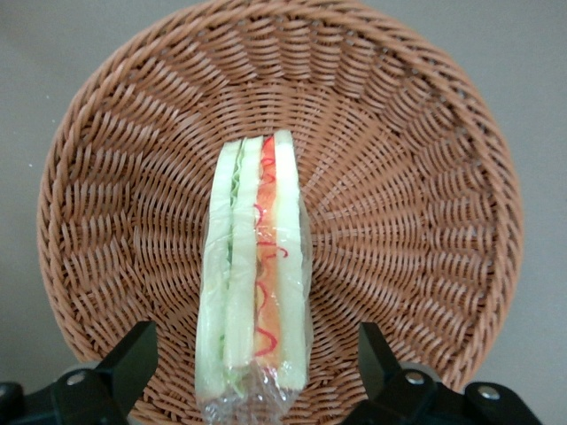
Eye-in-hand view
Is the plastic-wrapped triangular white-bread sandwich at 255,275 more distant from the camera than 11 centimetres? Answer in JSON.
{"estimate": true}
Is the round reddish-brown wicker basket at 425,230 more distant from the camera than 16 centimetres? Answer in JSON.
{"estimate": true}
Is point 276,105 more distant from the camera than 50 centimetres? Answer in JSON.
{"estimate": false}
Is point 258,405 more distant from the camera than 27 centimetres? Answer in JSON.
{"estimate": false}
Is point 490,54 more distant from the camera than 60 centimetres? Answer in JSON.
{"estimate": false}
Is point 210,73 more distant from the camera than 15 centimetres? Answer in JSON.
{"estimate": true}
